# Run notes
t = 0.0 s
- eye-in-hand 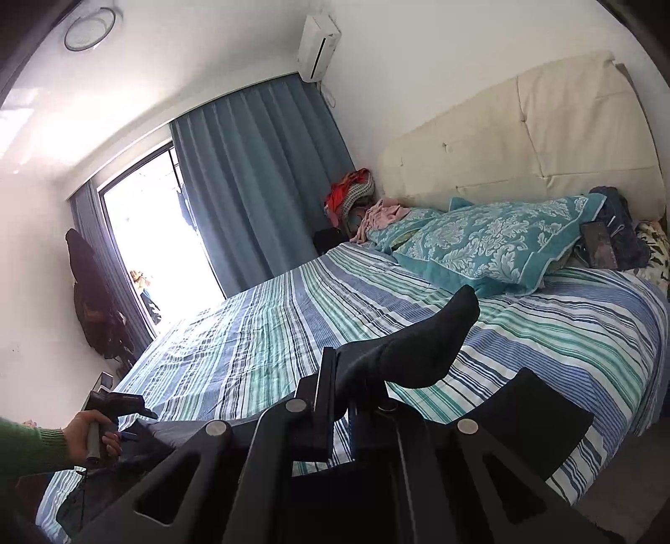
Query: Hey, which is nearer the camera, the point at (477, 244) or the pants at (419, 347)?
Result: Should be the pants at (419, 347).
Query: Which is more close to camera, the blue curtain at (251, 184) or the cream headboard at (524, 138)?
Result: The cream headboard, I think.
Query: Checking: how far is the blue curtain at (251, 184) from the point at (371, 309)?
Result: Roughly 79.9 inches.
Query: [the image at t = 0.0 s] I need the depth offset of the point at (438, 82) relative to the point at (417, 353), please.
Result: By about 30.5 inches.
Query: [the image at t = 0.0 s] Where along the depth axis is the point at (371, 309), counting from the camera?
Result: 28.4 inches, roughly.
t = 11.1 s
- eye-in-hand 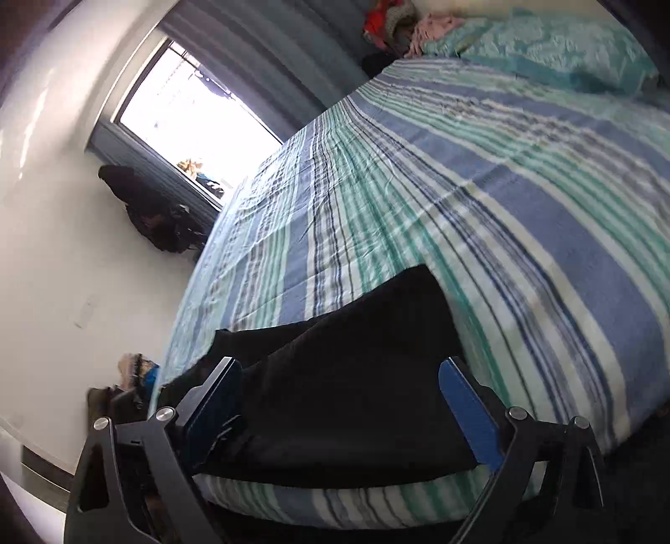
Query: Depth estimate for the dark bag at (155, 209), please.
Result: The depth is 76.8 inches.
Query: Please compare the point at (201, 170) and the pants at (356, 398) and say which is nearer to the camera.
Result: The pants at (356, 398) is in front.
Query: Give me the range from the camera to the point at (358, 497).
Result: It's 6.3 inches away.
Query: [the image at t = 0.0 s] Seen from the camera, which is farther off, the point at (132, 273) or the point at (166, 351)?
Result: The point at (132, 273) is the farther one.
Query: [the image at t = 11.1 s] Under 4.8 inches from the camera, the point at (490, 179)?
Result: No
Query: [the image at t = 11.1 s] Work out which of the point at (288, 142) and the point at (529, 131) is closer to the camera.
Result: Should be the point at (529, 131).
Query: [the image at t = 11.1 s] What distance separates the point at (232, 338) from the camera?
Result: Approximately 14.9 inches.
